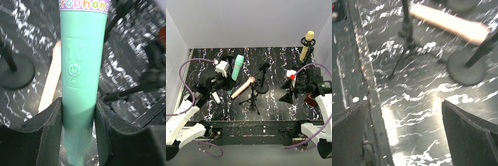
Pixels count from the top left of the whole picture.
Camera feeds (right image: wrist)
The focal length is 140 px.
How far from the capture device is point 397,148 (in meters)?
0.361

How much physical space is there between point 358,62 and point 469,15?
1.220 feet

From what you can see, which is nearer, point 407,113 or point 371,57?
point 407,113

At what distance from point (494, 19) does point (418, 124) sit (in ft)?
1.268

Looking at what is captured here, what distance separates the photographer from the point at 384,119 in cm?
38.3

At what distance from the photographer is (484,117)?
0.372m

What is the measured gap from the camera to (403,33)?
290 millimetres

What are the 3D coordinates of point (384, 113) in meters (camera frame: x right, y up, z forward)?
(-0.085, -0.085, 0.383)

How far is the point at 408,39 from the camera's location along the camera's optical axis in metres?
0.308

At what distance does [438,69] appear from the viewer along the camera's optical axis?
406mm

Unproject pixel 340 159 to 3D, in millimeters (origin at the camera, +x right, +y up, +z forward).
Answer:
(-46, -47, 82)

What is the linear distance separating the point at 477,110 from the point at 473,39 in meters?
0.196

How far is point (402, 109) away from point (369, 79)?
135mm

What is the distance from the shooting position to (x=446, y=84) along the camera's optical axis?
1.299 ft

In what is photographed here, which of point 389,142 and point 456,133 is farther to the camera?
point 389,142

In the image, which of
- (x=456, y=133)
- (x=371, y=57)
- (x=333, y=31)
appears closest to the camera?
(x=456, y=133)

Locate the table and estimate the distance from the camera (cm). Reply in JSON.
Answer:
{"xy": [405, 130], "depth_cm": 37.1}

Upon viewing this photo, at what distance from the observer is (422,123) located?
0.374 m
